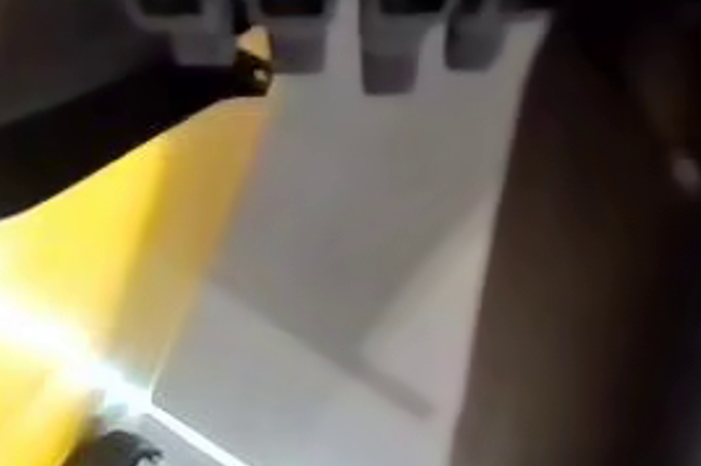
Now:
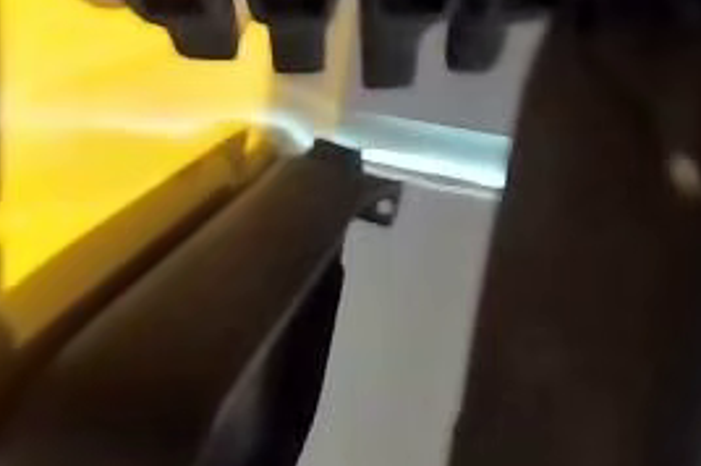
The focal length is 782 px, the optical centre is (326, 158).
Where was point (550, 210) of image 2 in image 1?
on the gripper
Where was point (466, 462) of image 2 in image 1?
on the gripper
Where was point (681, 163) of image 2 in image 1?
on the gripper
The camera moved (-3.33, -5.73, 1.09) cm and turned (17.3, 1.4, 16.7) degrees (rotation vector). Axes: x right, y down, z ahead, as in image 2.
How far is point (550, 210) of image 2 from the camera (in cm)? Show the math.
Same point in image 1: it moves with the camera, so can't triangulate
Estimated depth ≈ 6.1 cm
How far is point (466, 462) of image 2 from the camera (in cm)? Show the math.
Same point in image 1: it moves with the camera, so can't triangulate
Estimated depth ≈ 7.6 cm
